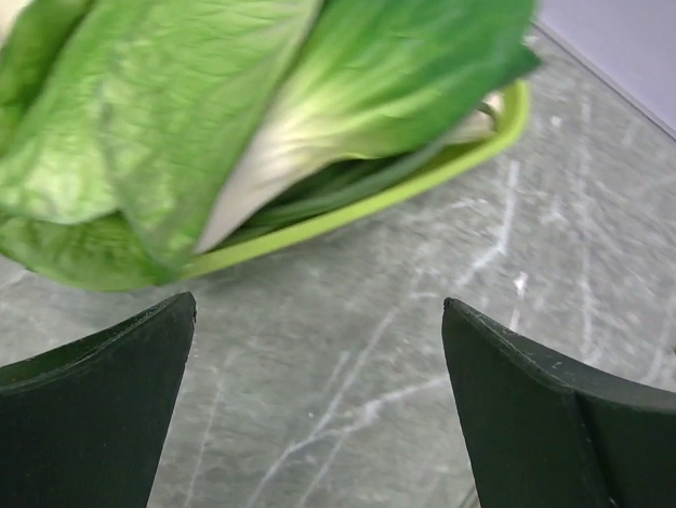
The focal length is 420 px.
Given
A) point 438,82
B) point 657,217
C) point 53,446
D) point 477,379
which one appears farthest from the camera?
point 657,217

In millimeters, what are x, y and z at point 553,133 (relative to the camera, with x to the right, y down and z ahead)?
(232, -129, 455)

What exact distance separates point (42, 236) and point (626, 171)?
0.570 metres

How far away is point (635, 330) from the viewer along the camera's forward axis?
0.447 m

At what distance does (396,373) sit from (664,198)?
0.432 m

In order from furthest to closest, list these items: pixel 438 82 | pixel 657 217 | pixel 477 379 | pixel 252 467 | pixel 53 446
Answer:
pixel 657 217 > pixel 252 467 > pixel 438 82 > pixel 477 379 > pixel 53 446

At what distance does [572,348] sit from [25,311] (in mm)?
443

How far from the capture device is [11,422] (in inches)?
2.54

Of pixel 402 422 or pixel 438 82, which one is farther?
pixel 402 422

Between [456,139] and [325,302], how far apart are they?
0.149m

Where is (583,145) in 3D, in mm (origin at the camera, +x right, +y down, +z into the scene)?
(274, -121, 472)

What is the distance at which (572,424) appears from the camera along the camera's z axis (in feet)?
0.226

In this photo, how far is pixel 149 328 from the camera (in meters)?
0.112

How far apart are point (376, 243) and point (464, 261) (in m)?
0.088

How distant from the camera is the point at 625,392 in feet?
0.244

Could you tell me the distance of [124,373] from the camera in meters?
0.099

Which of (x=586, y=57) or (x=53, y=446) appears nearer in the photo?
(x=53, y=446)

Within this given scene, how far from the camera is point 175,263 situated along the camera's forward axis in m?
0.131

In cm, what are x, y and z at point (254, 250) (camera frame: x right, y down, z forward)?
(-4.3, -0.2, 21.9)

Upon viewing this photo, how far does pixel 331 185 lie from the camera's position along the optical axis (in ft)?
0.831

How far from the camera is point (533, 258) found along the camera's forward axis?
408 mm

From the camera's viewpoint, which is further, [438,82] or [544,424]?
[438,82]

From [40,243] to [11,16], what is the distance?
85 mm
